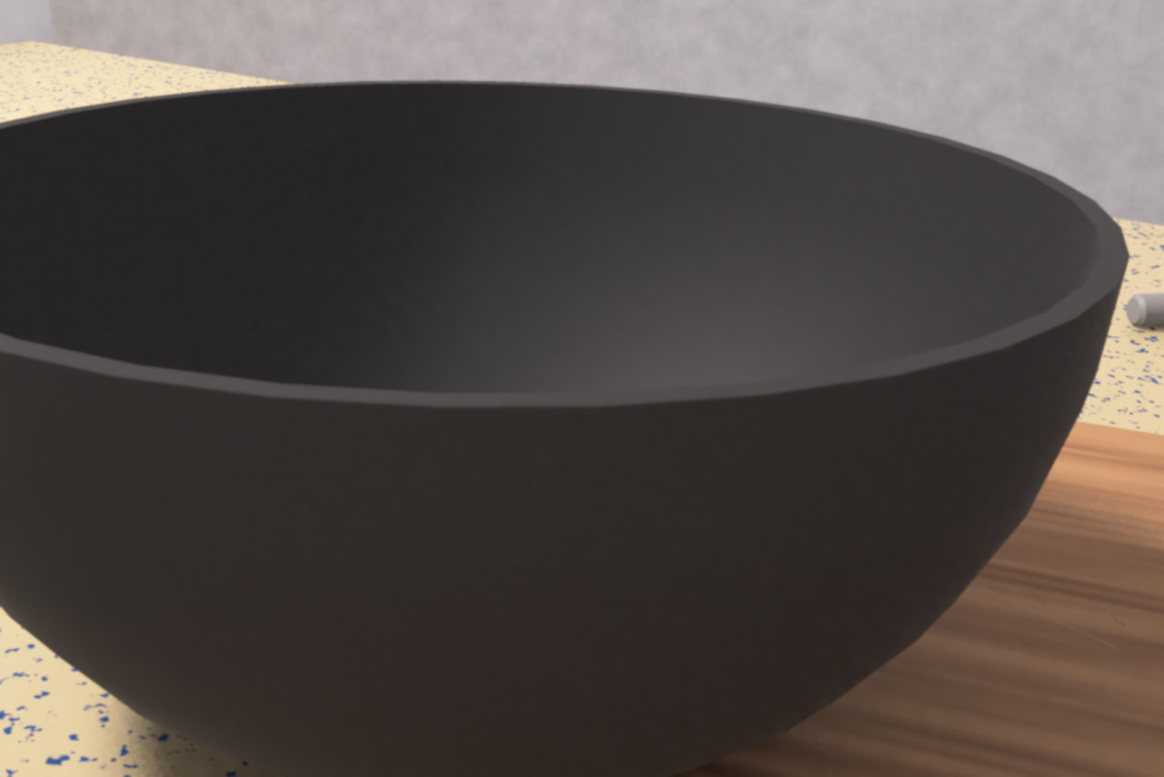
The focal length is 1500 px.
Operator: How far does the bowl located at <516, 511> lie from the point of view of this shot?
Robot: 12 cm
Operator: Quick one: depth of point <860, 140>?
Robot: 24 cm
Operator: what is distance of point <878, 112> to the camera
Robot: 361 cm
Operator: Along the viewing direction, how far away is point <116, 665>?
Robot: 15 cm
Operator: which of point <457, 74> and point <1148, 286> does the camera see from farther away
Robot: point <457, 74>
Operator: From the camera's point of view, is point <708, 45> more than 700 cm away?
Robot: no
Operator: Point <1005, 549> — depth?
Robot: 25 cm
